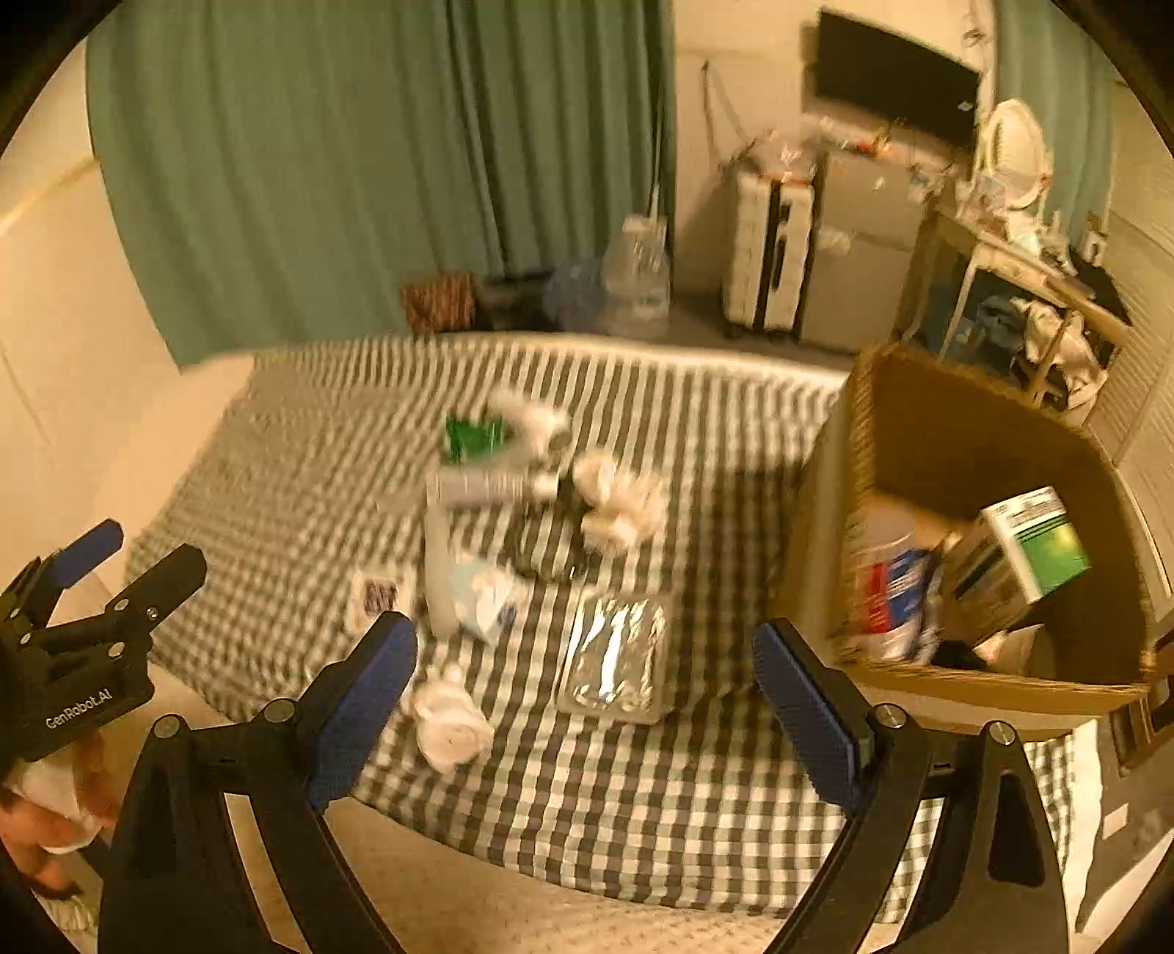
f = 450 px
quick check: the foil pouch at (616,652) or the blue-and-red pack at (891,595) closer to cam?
blue-and-red pack
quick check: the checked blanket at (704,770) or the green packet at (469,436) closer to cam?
checked blanket
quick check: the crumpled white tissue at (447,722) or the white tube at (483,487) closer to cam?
crumpled white tissue
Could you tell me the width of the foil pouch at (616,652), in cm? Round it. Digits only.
7
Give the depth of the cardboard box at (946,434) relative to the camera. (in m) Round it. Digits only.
0.27
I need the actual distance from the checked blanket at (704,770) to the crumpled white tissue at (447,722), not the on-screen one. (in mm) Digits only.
165
